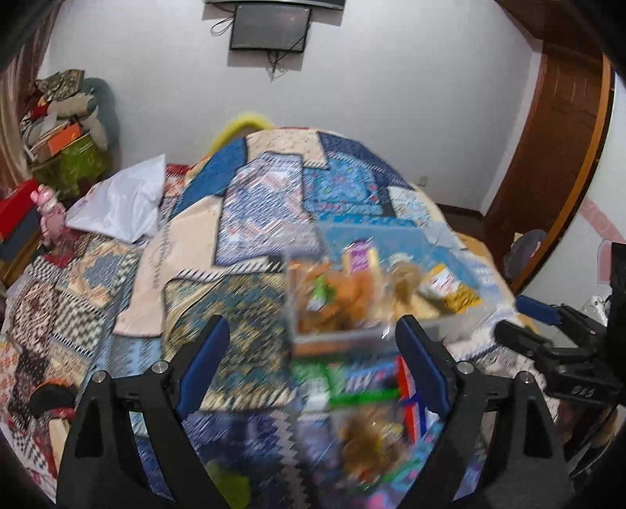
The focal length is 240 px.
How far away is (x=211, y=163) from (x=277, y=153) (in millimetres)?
209

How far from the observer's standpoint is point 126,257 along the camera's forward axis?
48.5 centimetres

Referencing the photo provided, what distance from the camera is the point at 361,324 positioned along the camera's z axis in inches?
8.20

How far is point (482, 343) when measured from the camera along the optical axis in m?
0.272

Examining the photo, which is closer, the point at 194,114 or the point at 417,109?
the point at 194,114

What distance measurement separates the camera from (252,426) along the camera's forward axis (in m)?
0.183

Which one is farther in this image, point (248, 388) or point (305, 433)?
point (248, 388)

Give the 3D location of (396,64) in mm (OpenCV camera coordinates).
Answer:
(489, -1117, 1039)

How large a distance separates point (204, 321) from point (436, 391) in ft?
0.856

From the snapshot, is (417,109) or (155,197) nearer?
(155,197)

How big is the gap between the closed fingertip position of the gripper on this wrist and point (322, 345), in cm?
9.7

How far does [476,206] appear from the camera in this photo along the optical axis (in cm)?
191.5

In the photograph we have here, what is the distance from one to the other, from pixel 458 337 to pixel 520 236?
177.8cm

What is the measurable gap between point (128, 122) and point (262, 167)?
129.5 centimetres

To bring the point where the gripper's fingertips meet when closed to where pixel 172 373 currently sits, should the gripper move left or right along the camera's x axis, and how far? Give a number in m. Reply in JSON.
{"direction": "left", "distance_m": 0.049}

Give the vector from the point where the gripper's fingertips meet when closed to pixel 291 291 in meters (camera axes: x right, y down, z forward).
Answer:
(-0.021, 0.001, 0.093)

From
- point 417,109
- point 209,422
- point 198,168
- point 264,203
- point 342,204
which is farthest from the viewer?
point 417,109

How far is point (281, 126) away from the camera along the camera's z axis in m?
1.265

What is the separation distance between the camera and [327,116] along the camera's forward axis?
125.8 centimetres

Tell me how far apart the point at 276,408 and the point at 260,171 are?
462 mm

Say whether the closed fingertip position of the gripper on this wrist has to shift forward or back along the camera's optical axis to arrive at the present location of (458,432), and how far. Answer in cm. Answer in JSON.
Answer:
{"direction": "back", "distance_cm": 8.8}

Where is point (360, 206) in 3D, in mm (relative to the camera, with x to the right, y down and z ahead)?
(110, -110, 551)

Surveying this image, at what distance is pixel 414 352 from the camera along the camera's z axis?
0.294 feet

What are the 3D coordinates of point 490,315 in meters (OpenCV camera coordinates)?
(0.225, 0.080, 0.239)

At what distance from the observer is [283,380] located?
0.221m

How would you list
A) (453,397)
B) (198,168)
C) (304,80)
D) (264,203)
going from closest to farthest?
(453,397) < (264,203) < (198,168) < (304,80)

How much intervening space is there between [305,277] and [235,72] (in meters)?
1.320
